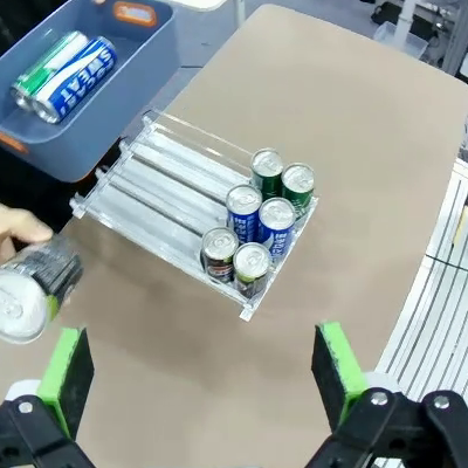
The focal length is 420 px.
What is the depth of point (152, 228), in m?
0.740
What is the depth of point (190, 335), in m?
0.650
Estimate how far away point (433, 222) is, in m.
0.710
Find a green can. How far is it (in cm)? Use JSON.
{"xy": [298, 178], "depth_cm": 61.0}
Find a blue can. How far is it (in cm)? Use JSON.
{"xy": [77, 78], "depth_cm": 53.5}
